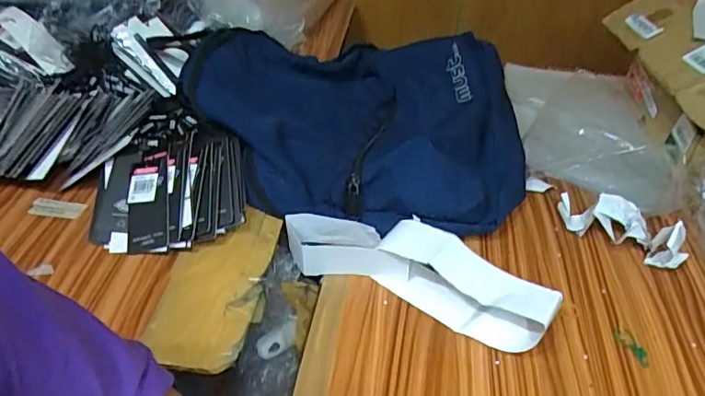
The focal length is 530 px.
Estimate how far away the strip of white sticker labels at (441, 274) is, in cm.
52.2
